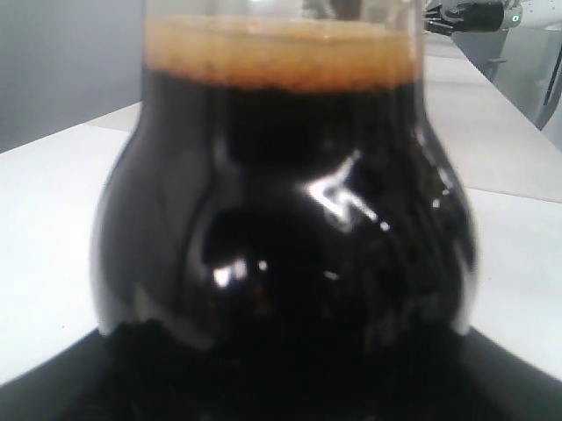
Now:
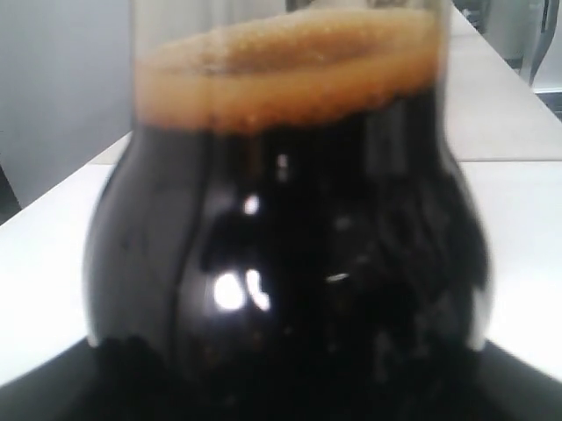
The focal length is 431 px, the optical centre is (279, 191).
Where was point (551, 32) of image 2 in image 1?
[553, 104]
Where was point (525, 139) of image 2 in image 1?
[544, 179]
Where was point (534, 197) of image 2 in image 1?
[558, 233]
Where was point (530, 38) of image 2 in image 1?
[529, 104]
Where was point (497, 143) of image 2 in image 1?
[515, 177]
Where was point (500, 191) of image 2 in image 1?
[522, 222]
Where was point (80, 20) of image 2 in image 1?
out of view
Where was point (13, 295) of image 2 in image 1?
out of view
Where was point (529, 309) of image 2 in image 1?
out of view
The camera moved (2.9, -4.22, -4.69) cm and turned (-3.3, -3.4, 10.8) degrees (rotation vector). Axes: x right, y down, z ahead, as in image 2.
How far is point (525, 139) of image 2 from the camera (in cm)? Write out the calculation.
In image 1: (544, 179)
Lens distortion: small
Without the rotation = (544, 179) rotated by (3.3, 3.4, -10.8) degrees = (573, 99)
Parallax in x = 573 - 525 = 48 px
Pixels from centre = 573 - 279 = 294 px
Depth = (focal length · move right - pixels from centre · move ahead) / parallax = (431 · 2.9 - 294 · (-4.69)) / 48 = (1249.9 - (-1378.86)) / 48 = 2628.76 / 48 = 54.8 cm
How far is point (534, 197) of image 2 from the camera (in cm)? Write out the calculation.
In image 1: (558, 233)
Lens distortion: small
Without the rotation = (558, 233) rotated by (3.3, 3.4, -10.8) degrees = (596, 152)
Parallax in x = 596 - 534 = 62 px
Pixels from centre = 596 - 279 = 317 px
Depth = (focal length · move right - pixels from centre · move ahead) / parallax = (431 · 2.9 - 317 · (-4.69)) / 62 = (1249.9 - (-1486.73)) / 62 = 2736.63 / 62 = 44.1 cm
